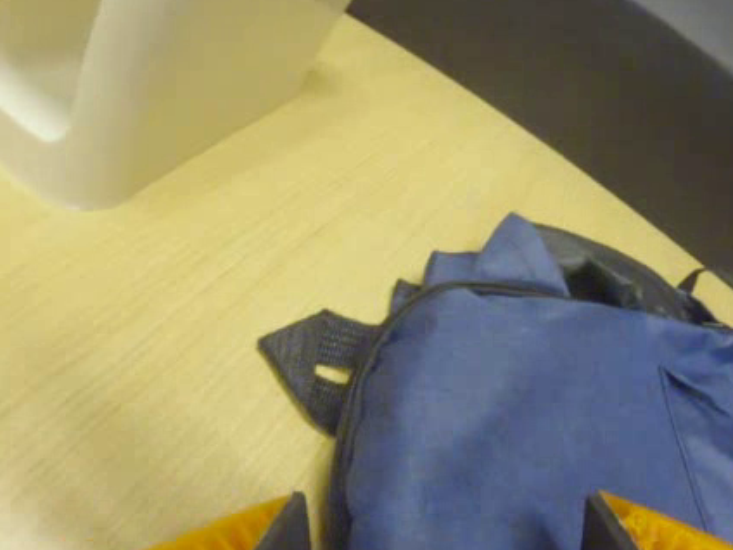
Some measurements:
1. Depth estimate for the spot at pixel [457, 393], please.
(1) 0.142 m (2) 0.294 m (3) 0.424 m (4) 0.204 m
4
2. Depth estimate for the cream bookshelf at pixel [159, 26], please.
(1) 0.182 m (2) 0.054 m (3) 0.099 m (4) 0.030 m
1
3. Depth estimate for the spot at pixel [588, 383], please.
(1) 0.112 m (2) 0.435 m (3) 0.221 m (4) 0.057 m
3
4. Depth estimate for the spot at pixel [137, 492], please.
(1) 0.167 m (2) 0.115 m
1
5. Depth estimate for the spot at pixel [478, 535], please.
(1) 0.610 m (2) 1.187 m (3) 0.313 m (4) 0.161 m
4
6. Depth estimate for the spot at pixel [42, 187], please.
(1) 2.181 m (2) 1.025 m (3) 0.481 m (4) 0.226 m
4
